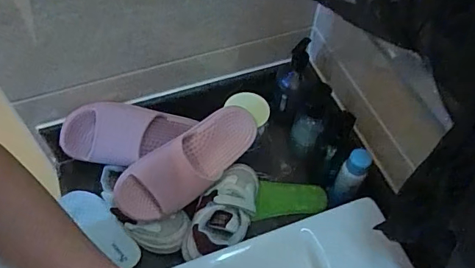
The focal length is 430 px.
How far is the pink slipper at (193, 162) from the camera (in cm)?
67.7
